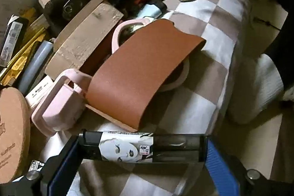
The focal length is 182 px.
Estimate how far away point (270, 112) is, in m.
0.306
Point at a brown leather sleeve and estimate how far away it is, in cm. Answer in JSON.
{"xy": [145, 70], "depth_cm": 12.3}
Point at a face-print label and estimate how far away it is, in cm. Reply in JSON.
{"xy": [140, 148], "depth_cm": 10.5}
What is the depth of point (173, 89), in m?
0.146
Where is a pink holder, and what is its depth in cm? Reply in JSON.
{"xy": [63, 105], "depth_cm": 11.4}
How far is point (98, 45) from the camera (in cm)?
14.5
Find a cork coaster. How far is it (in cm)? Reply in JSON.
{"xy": [6, 139], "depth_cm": 12.4}
